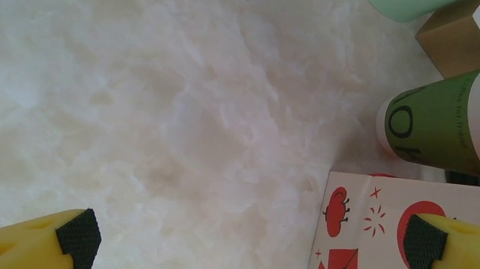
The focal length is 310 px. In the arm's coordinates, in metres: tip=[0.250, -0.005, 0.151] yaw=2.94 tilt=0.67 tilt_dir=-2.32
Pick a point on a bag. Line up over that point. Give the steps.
Bag: at (381, 239)
Spot straight below the gripper: (175, 180)
Gap right in the picture ~ 0.109 m
Gap up in the picture ~ -0.031 m
Picture right, in the arm's axes = (cos(yaw), sin(yaw)) = (cos(2.94), sin(2.94)) = (-0.980, 0.200)
Picture up, in the arm's axes = (-sin(yaw), cos(yaw)) = (-0.200, -0.980)
Move = gap right * picture right + gap up * picture up = 0.109 * (-0.980, 0.200) + (-0.031) * (-0.200, -0.980) = (-0.101, 0.052) m
Target = tip + move = (0.250, -0.005) + (-0.101, 0.052) = (0.149, 0.047) m
Length of the move = sqrt((-0.101)**2 + 0.052**2) = 0.114 m
Lined up already (within 0.02 m)? 0.114 >= 0.02, so no
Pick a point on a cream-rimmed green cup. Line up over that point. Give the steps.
Cream-rimmed green cup: at (441, 123)
Spot straight below the gripper: (175, 180)
Gap right in the picture ~ 0.170 m
Gap up in the picture ~ 0.042 m
Picture right, in the arm's axes = (cos(yaw), sin(yaw)) = (cos(2.94), sin(2.94)) = (-0.980, 0.200)
Picture up, in the arm's axes = (-sin(yaw), cos(yaw)) = (-0.200, -0.980)
Move = gap right * picture right + gap up * picture up = 0.170 * (-0.980, 0.200) + 0.042 * (-0.200, -0.980) = (-0.175, -0.007) m
Target = tip + move = (0.250, -0.005) + (-0.175, -0.007) = (0.075, -0.012) m
Length of the move = sqrt((-0.175)**2 + (-0.007)**2) = 0.175 m
Lined up already (within 0.02 m)? 0.175 >= 0.02, so no
